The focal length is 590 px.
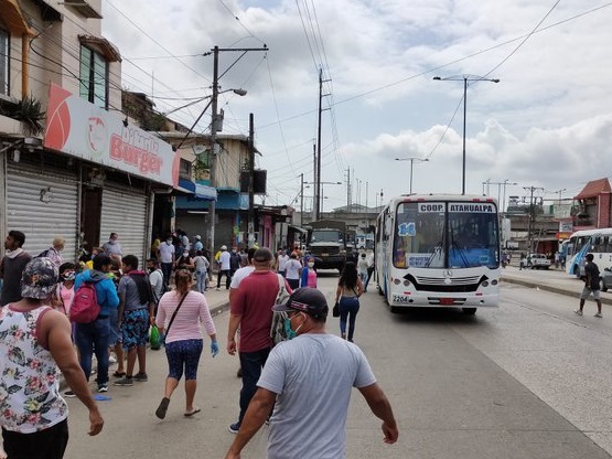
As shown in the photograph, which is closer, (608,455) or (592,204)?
(608,455)

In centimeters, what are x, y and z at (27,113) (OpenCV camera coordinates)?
(-569, -237, 1216)

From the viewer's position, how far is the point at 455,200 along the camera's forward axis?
45.3 feet

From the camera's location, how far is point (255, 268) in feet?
20.3

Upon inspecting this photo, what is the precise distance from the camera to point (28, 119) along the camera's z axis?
1223cm

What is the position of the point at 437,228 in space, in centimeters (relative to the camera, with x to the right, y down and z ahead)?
(307, -1, 1368)

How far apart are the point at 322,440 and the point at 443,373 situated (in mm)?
5719

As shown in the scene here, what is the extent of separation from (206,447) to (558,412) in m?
3.78

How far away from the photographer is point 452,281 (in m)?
13.3

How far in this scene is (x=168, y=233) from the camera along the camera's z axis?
22601mm

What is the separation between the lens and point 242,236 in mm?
37824

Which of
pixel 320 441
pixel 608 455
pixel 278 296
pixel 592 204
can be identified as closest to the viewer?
pixel 320 441

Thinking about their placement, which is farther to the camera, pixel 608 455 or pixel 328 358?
pixel 608 455

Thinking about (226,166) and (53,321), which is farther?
(226,166)

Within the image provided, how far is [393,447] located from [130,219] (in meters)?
15.2

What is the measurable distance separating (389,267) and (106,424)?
30.8ft

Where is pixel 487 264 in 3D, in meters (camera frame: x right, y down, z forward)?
(4.21, 0.80, 13.48)

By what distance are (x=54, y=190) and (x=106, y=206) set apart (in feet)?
11.2

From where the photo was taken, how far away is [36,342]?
3.39m

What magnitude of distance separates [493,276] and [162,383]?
8389 mm

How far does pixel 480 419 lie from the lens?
6.03 metres

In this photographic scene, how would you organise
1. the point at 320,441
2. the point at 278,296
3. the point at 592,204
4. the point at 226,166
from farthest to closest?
the point at 592,204, the point at 226,166, the point at 278,296, the point at 320,441

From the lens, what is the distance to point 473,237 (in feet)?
44.6
